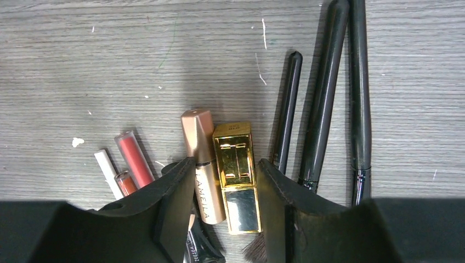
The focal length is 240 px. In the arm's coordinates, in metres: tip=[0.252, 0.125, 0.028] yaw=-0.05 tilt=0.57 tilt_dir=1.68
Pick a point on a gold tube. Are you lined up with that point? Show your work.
Gold tube: at (233, 133)
Spot straight below the gripper: (224, 163)
Gap right in the image ≈ 0.005 m
Gap up in the image ≈ 0.019 m
Image right, in the arm's axes = (cos(yaw), sin(yaw)) = (cos(-0.05), sin(-0.05)) = (0.999, -0.050)
Image up, in the arm's axes = (-sin(yaw), cos(yaw)) = (0.050, 0.999)
Move = gap right × image right + gap up × image up = 0.005 × (0.999, -0.050) + 0.019 × (0.050, 0.999) = (0.006, 0.019) m
Target = tip + move = (0.252, 0.125) + (0.006, 0.019) = (0.258, 0.144) m
Distance to move = √(0.006² + 0.019²) = 0.01992 m
Lined up (within 0.02 m)? 0.01992 < 0.02, so yes
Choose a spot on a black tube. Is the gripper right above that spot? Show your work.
Black tube: at (322, 131)
Spot straight below the gripper: (224, 163)
Gap right in the image ≈ 0.059 m
Gap up in the image ≈ 0.020 m
Image right, in the arm's axes = (cos(yaw), sin(yaw)) = (cos(-0.05), sin(-0.05)) = (0.999, -0.050)
Image up, in the arm's axes = (-sin(yaw), cos(yaw)) = (0.050, 0.999)
Move = gap right × image right + gap up × image up = 0.059 × (0.999, -0.050) + 0.020 × (0.050, 0.999) = (0.060, 0.017) m
Target = tip + move = (0.252, 0.125) + (0.060, 0.017) = (0.312, 0.142) m
Distance to move = √(0.060² + 0.017²) = 0.062 m
Lined up (within 0.02 m)? 0.062 ≥ 0.02, so no
